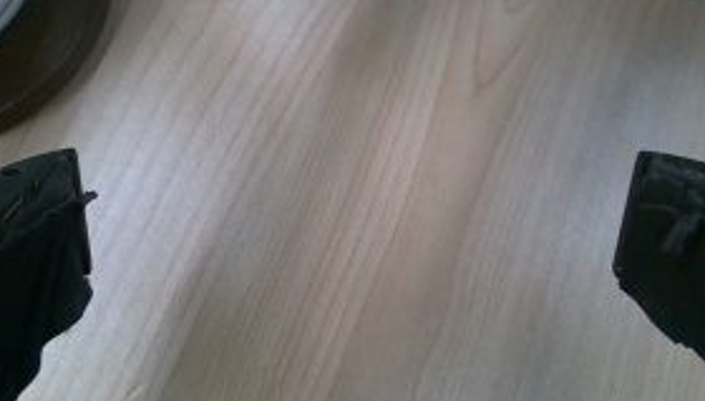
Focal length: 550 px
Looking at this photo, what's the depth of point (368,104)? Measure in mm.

167

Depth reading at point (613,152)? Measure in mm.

179

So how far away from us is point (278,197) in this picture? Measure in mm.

156

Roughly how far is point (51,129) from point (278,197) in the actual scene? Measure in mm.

69

